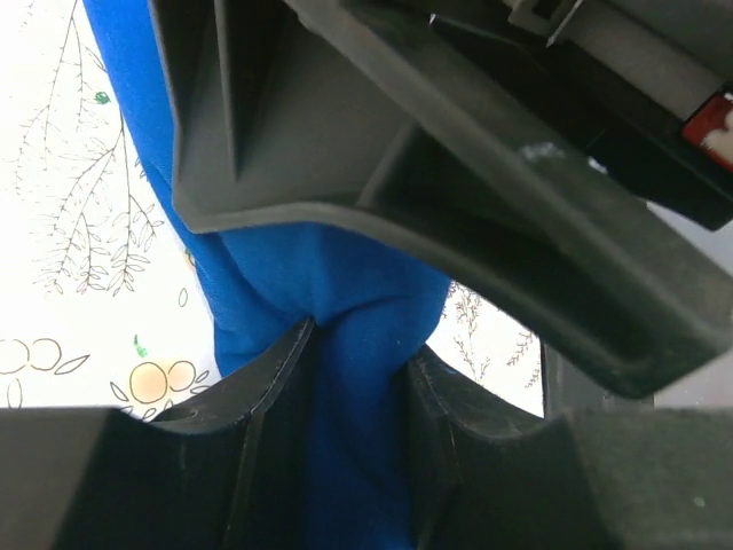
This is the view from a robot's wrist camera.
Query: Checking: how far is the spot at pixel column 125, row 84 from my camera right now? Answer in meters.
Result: 0.12 meters
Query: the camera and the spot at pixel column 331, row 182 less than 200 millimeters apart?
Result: yep
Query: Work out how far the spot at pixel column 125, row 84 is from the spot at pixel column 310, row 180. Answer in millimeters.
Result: 78 millimeters
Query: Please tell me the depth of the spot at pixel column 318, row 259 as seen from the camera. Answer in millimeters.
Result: 115 millimeters
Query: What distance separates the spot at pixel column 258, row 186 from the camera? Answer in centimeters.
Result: 9 centimeters
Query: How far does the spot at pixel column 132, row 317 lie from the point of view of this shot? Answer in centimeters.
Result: 14 centimeters
